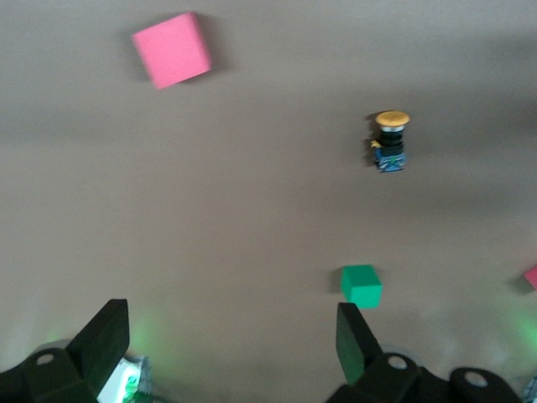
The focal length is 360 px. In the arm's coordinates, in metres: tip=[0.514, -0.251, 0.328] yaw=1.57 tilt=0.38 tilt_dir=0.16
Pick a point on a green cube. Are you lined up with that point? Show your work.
Green cube: pixel (360, 284)
Spot straight below the gripper: (230, 120)
Offset right in the picture ≈ 0.195 m
Offset up in the picture ≈ -0.264 m
Picture right, in the arm's axes = (cos(yaw), sin(yaw)) = (cos(1.57), sin(1.57)) = (0.001, 1.000)
Picture up, in the arm's axes = (-sin(yaw), cos(yaw)) = (-1.000, 0.001)
Move = offset right × picture right + offset up × picture up = 0.195 × (0.001, 1.000) + (-0.264) × (-1.000, 0.001) = (0.264, 0.195) m
New position = tip + move = (0.514, -0.251) + (0.264, 0.195) = (0.778, -0.056) m
Distance to move = √(0.264² + 0.195²) = 0.328 m
Lined up (within 0.02 m)? 0.328 ≥ 0.02, so no
